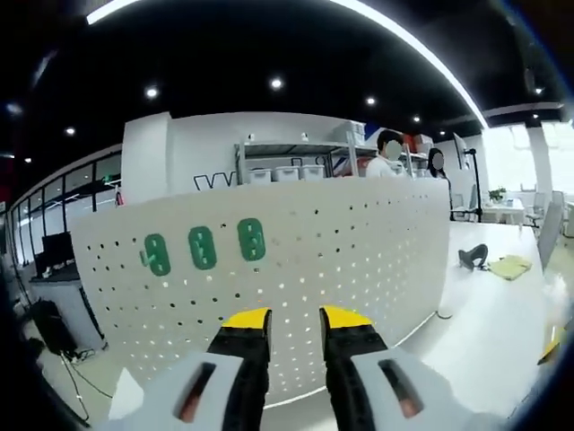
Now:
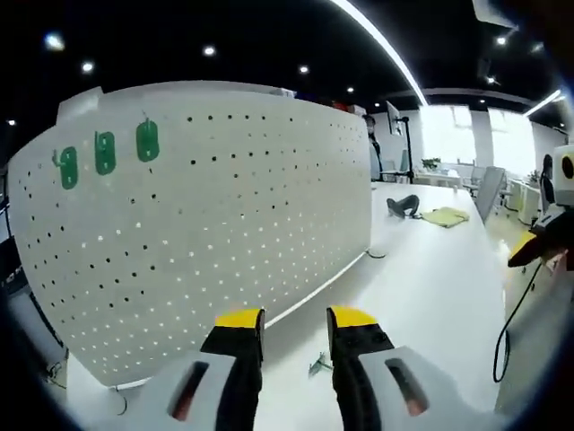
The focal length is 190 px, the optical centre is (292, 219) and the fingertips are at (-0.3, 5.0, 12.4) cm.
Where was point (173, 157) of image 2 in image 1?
[279, 254]
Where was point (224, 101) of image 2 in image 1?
[326, 192]
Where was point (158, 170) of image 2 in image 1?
[264, 268]
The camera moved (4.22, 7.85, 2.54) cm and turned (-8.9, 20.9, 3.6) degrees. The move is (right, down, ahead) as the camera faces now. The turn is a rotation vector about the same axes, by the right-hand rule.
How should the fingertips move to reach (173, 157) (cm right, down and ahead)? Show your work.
Match in image 1: (279, 254)
Lens distortion: too large to triangulate
Depth: about 16.8 cm
Right of the camera: about -12.8 cm
Down from the camera: about -6.7 cm
From the fingertips = (right, down, depth) - fingertips = (-12.8, -6.7, 16.8) - (-0.3, 5.0, 12.4) = (-12.5, -11.7, 4.4) cm
Would the fingertips close on that exact spot? no
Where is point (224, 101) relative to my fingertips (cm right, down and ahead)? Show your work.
Match in image 1: (326, 192)
Lens distortion: too large to triangulate
Depth: about 19.2 cm
Right of the camera: about -8.4 cm
Down from the camera: about -14.8 cm
From the fingertips = (right, down, depth) - fingertips = (-8.4, -14.8, 19.2) - (-0.3, 5.0, 12.4) = (-8.1, -19.8, 6.8) cm
Would the fingertips close on that exact spot? no
